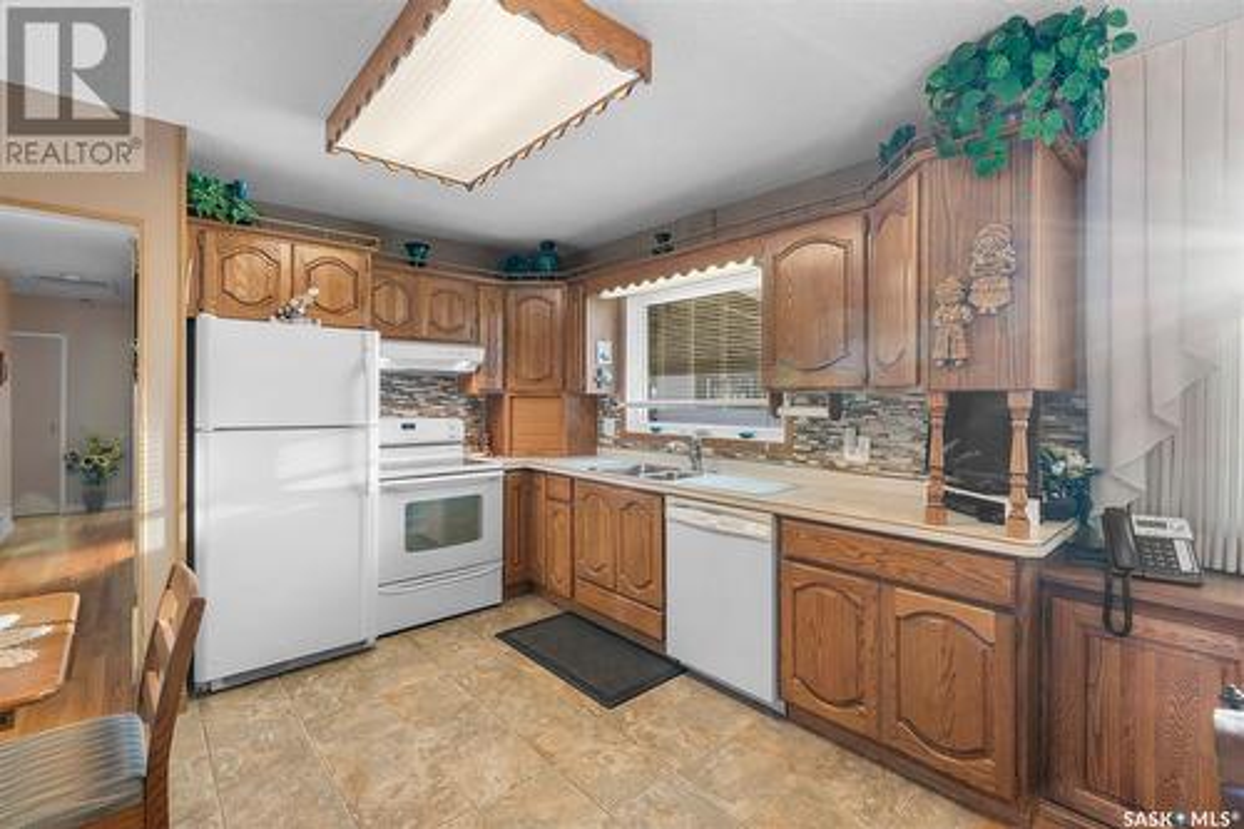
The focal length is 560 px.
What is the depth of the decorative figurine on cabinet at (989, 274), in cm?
167.1
